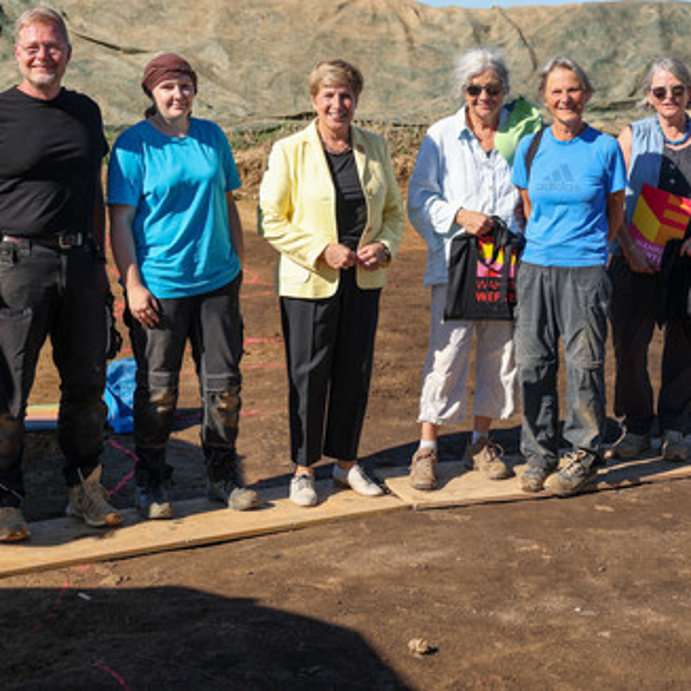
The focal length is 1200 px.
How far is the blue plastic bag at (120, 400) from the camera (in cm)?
616.0
